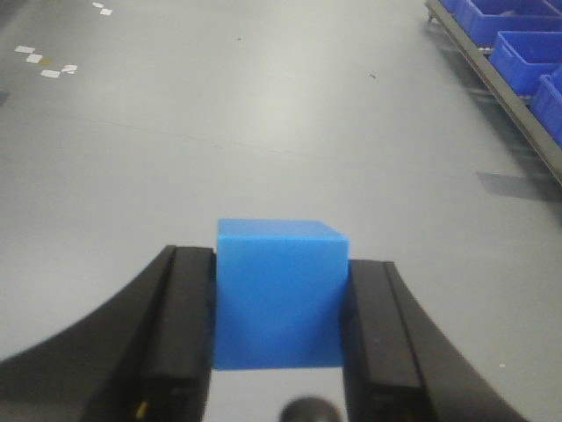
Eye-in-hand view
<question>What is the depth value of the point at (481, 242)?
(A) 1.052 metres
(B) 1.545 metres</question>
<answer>B</answer>
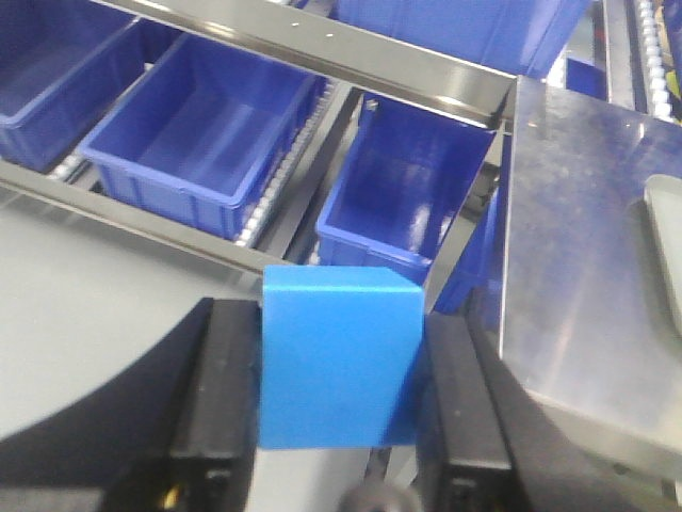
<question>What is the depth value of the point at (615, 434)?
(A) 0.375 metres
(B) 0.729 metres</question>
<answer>A</answer>
